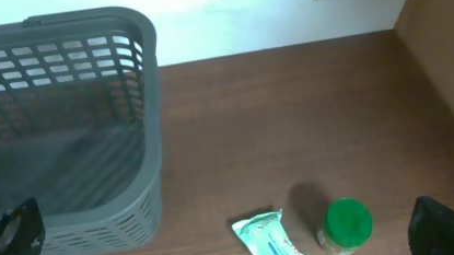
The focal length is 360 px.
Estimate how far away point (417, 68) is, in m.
0.784
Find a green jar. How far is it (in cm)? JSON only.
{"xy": [345, 232], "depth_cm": 49.8}
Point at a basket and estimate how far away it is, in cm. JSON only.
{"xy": [21, 104], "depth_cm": 60.1}
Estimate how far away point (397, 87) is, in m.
0.754
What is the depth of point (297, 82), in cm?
76.6
